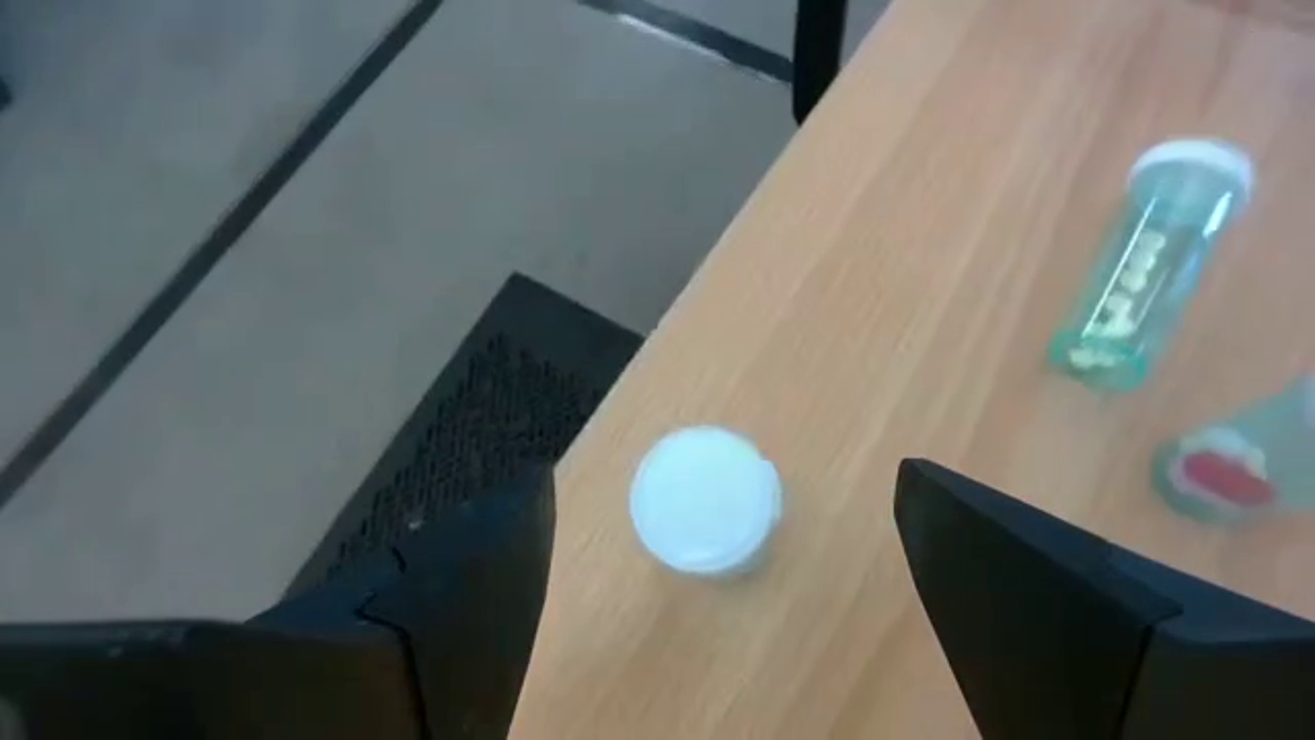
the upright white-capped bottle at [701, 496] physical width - 2.6 centimeters
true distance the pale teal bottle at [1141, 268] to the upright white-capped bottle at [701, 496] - 14.2 centimeters
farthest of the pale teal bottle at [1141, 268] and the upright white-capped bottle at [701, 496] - the pale teal bottle
